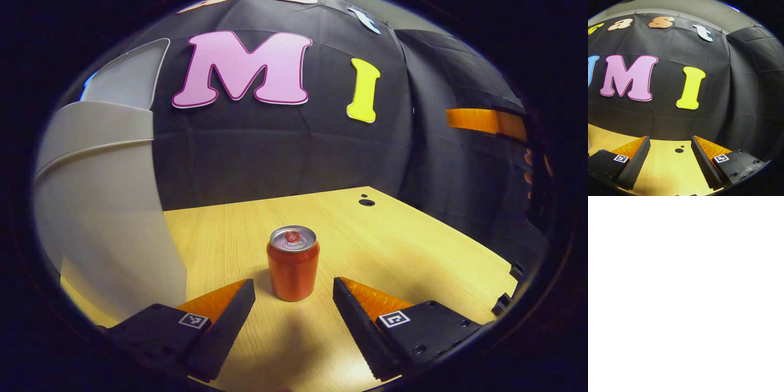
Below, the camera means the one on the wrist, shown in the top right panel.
Tell me how far into the scene point [605, 143] sits, measured from the camera. In cm, please.
Answer: 27.2
Note to self: check how much farther point [702, 47] is from the camera than point [629, 112]. In cm, please.
Answer: 12.9
how far point [629, 112] from point [702, 47]
In cm, please.
Answer: 76.2
Range to point [715, 63], in cm?
Answer: 63.9
How far back from the lens is point [666, 101], in cm?
Answer: 52.8
